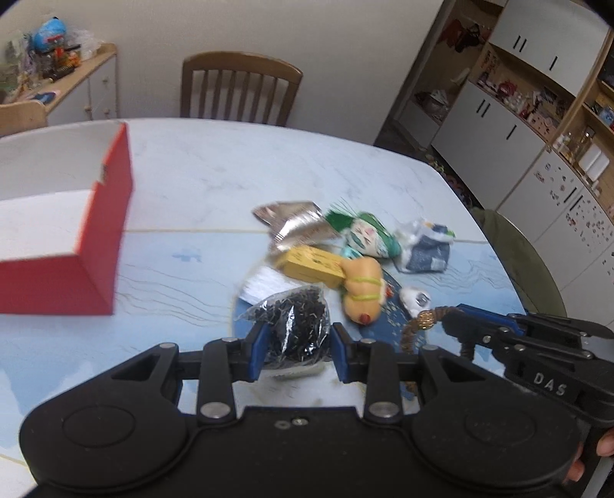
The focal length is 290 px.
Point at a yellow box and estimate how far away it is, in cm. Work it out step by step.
Position in the image: (306, 263)
Endpoints: (279, 256), (344, 273)
Span in pixels = √((344 - 279)² + (273 - 256)²) = 67 px
True span ≈ 7.7 cm
Depth = focal length × true span / span in pixels = 290 × 7.7 / 67 = 33.3 cm
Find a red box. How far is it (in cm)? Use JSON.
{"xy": [65, 179], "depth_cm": 29.6}
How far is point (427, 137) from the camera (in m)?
2.482
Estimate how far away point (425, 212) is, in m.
0.533
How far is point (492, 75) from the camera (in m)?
1.769
